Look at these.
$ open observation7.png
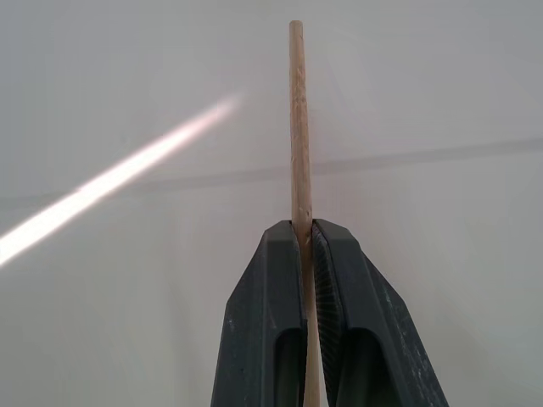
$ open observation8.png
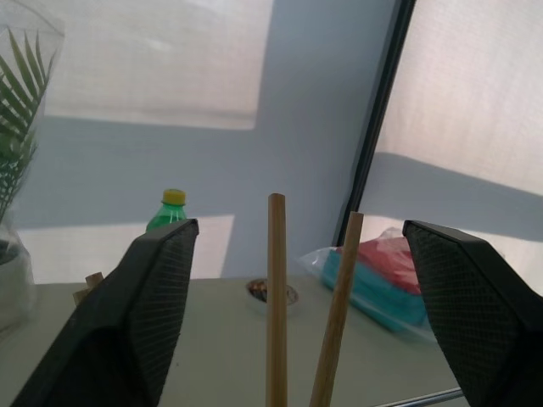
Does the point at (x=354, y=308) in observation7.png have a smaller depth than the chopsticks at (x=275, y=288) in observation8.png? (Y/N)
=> Y.
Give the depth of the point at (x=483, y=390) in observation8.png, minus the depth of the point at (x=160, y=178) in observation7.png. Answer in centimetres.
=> -11.1cm.
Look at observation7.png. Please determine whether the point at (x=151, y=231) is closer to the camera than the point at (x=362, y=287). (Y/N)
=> N.
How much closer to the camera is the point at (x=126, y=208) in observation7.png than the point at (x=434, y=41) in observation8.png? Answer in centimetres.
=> 65.4cm.
